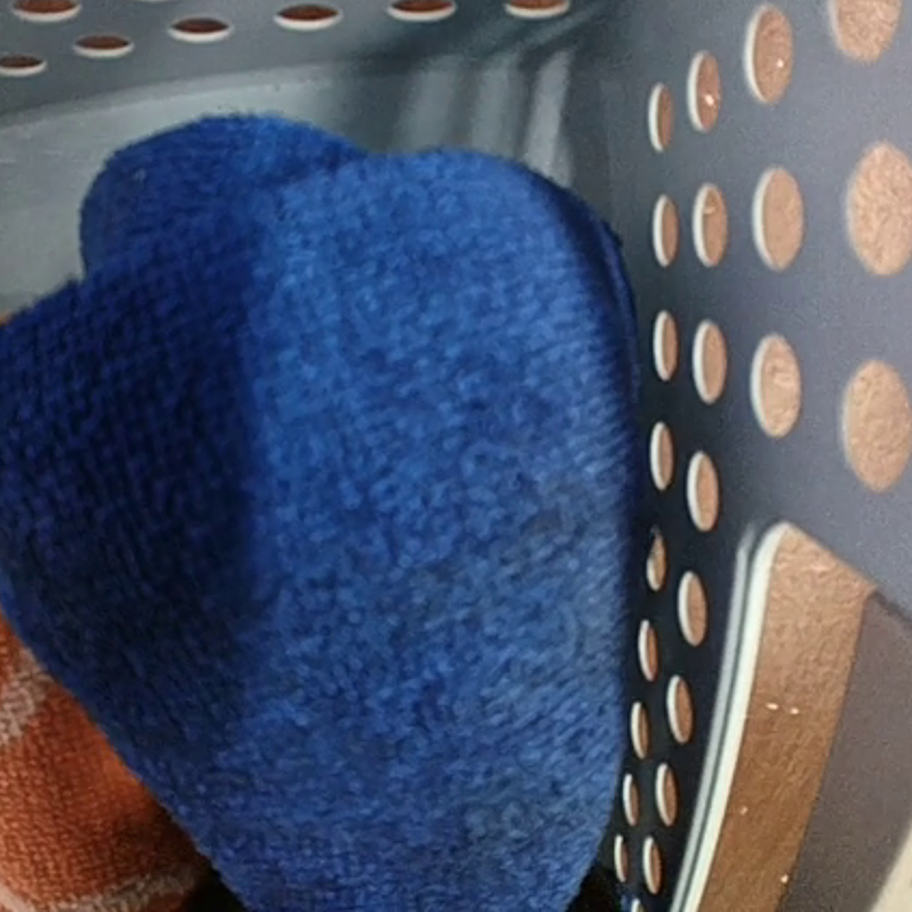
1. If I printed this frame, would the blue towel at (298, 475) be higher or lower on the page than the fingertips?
The blue towel at (298, 475) is higher in the frame.
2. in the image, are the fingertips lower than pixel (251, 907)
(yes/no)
No.
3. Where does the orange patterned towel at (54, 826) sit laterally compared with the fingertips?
Best guess: 3.4 cm to the left.
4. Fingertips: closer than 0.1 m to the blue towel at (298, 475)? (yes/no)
yes
